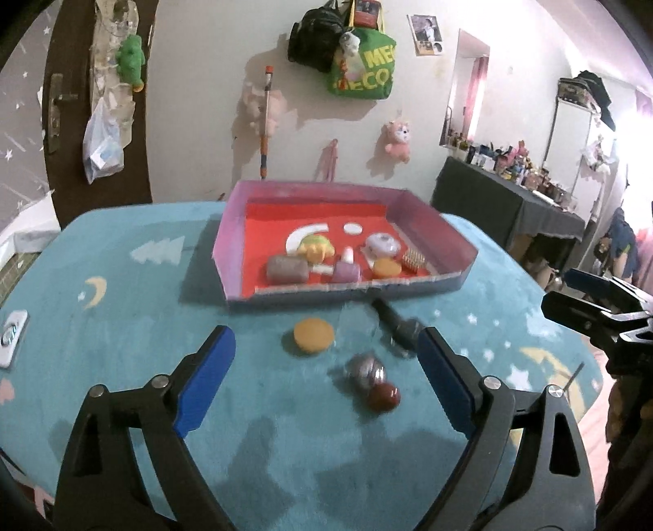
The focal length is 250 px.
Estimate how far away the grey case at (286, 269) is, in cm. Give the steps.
Physical size ~ 5.1 cm
Opposite edges: (265, 271), (309, 267)
Size in pixels = sqrt((309 - 265)**2 + (271 - 267)**2) = 44 px
Distance = focal length * physical size / size in pixels = 250 * 5.1 / 44 = 29.0 cm
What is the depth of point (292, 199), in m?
0.419
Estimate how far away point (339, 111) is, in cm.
118.0
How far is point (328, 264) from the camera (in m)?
0.341
